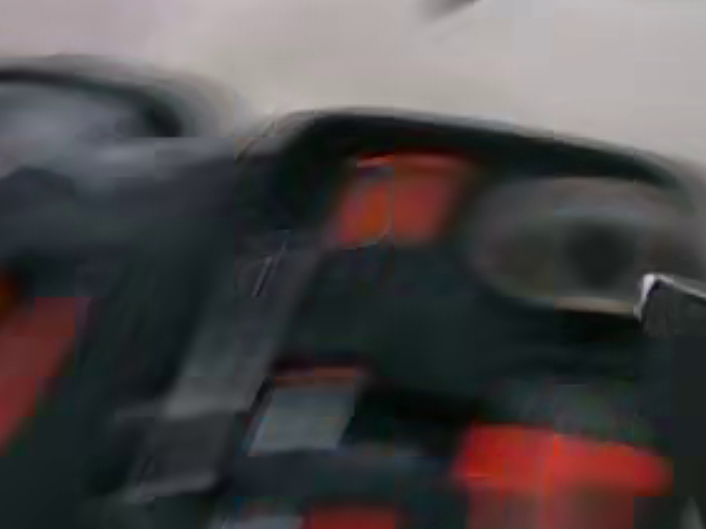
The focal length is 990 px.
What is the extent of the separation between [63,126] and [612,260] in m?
0.175

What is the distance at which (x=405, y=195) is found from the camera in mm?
283

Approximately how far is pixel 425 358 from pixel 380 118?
8.6 cm

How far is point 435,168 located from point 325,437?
0.099 metres

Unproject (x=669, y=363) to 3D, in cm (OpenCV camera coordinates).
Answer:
(3.1, 1.0, 10.3)

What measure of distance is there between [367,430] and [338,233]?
0.217 feet

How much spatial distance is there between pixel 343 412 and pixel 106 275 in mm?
77

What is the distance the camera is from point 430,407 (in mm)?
231

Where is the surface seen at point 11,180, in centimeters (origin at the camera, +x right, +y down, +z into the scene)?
(-10.6, -2.6, 29.4)

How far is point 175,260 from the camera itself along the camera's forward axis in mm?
260

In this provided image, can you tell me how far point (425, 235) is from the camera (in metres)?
0.271

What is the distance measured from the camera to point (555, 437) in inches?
8.86

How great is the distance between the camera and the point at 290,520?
0.684 feet

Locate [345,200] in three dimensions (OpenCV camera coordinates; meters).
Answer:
(-0.003, -0.018, 0.283)

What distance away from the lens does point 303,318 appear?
0.249 metres

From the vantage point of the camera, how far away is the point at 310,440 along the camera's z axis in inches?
8.79

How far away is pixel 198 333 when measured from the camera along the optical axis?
0.794ft
